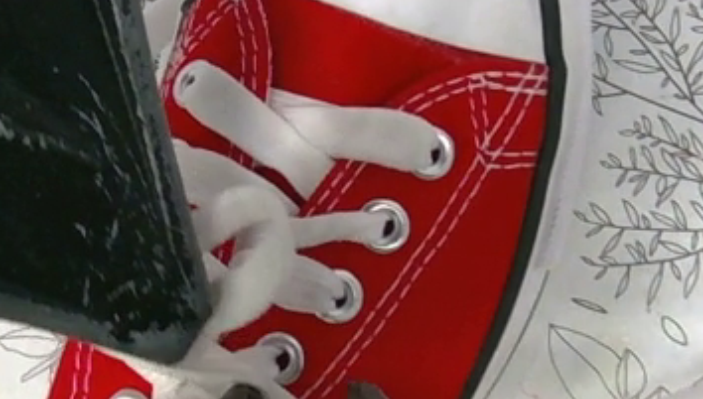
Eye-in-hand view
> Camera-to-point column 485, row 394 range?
Roughly 7.1 inches
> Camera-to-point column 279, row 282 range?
Roughly 5.7 inches
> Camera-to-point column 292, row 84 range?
Roughly 6.6 inches
